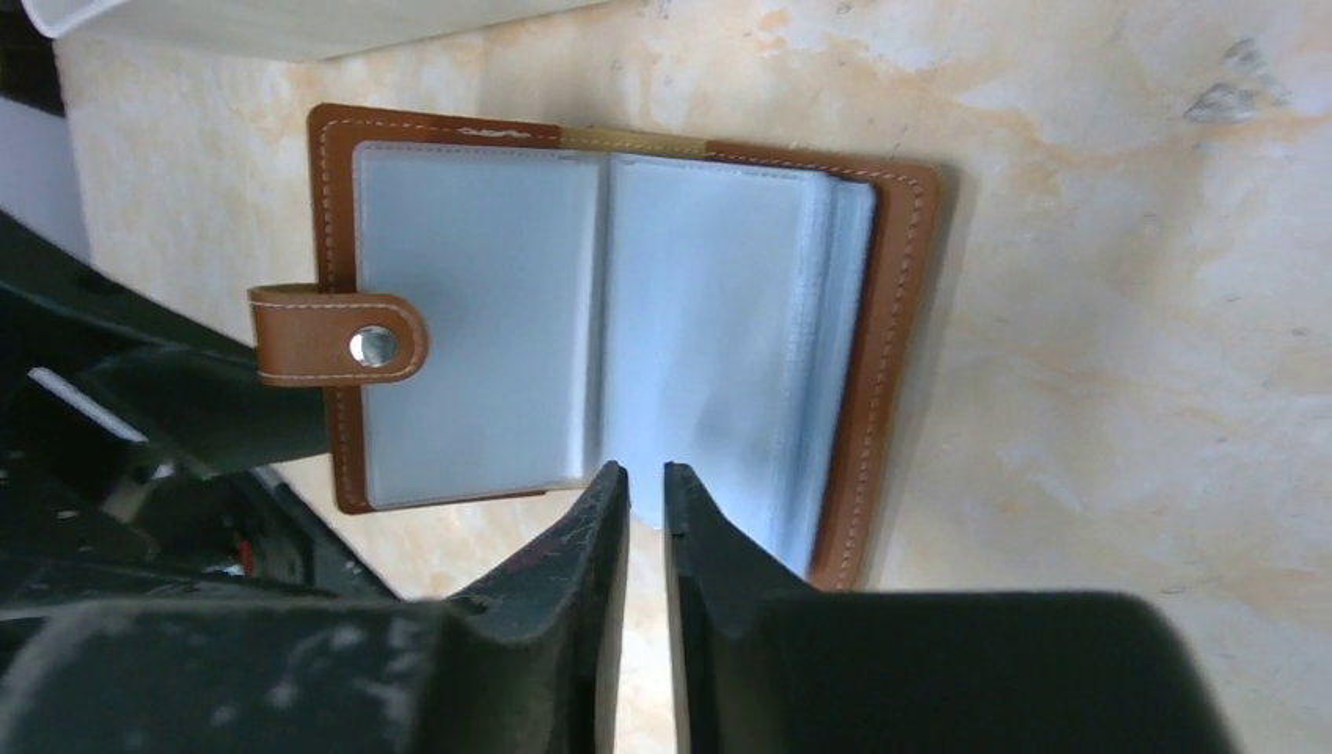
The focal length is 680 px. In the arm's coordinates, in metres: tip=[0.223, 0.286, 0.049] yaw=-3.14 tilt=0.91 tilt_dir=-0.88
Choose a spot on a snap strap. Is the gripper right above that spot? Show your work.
Snap strap: at (338, 336)
Where the gripper would land: (703, 452)
Gap right in the image ≈ -0.060 m
Gap up in the image ≈ 0.029 m
Image right, in the arm's axes = (cos(yaw), sin(yaw)) = (cos(-3.14), sin(-3.14)) = (-1.000, -0.002)
Image up, in the arm's axes = (-sin(yaw), cos(yaw)) = (0.002, -1.000)
Move = gap right × image right + gap up × image up = -0.060 × (-1.000, -0.002) + 0.029 × (0.002, -1.000) = (0.060, -0.029) m
Goal = tip + move = (0.223, 0.286) + (0.060, -0.029) = (0.283, 0.257) m
Length of the move = √(0.060² + (-0.029)²) = 0.067 m
Lined up (within 0.02 m)? 0.067 ≥ 0.02, so no
